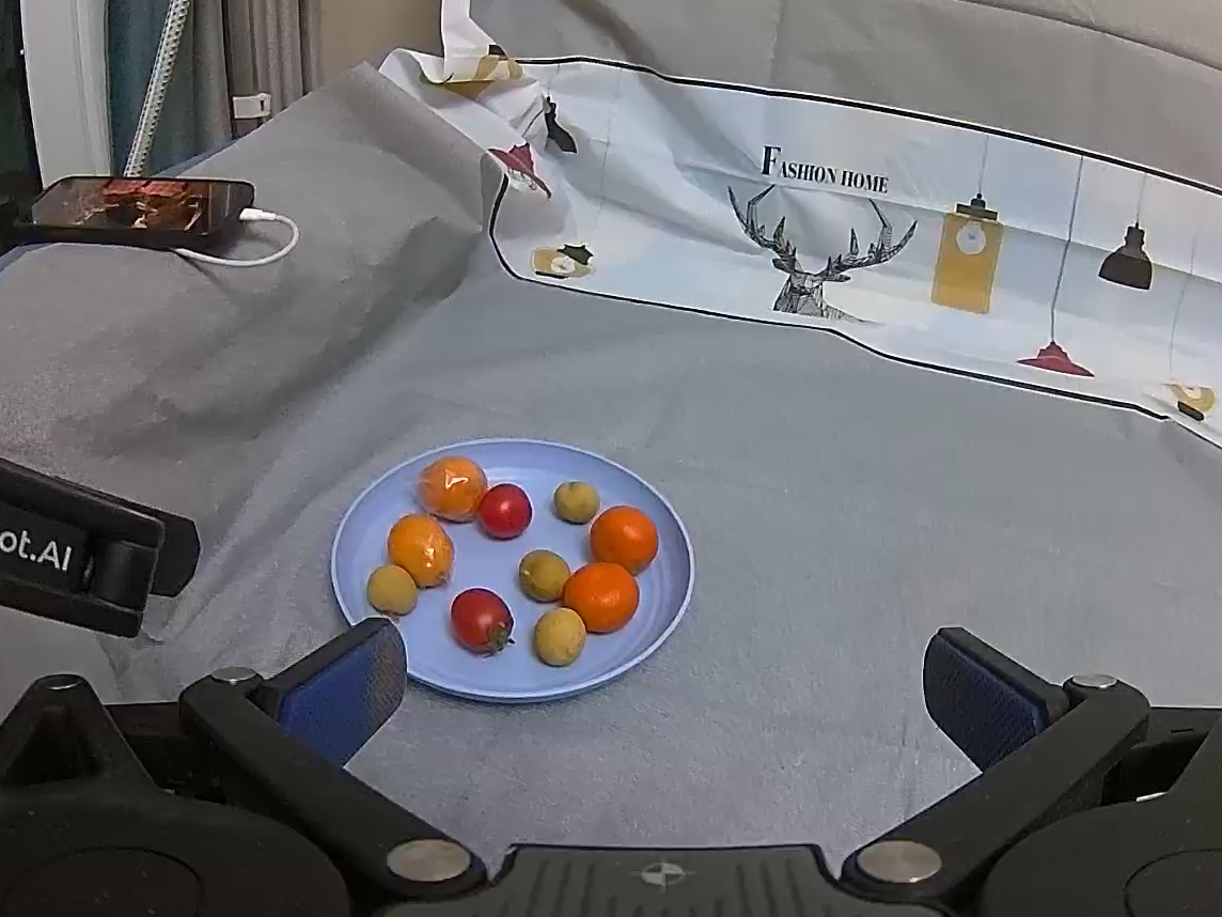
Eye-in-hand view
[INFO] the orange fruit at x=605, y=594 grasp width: 33 millimeters
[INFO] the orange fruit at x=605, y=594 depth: 395 millimeters
